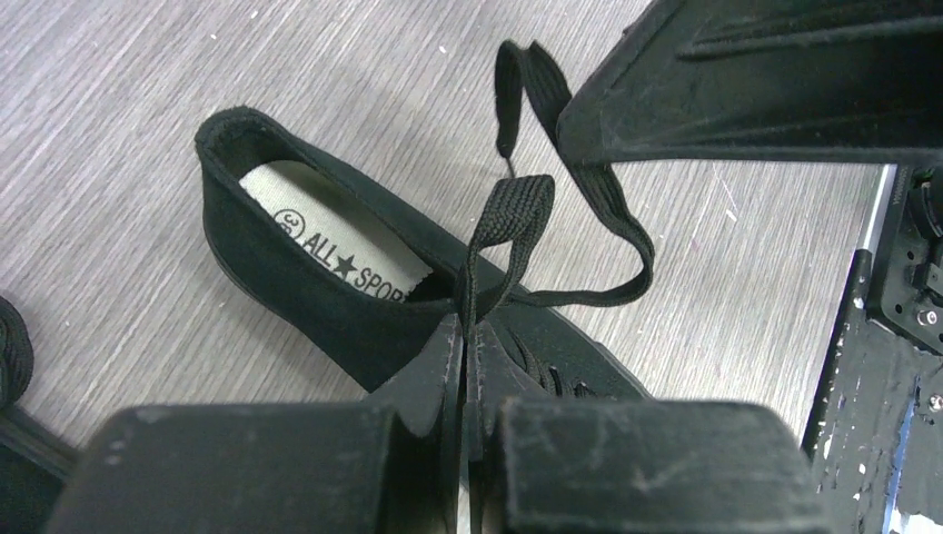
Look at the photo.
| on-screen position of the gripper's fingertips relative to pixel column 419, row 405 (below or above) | Above. |
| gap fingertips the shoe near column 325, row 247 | 80 mm. |
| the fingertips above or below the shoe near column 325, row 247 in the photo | Below. |
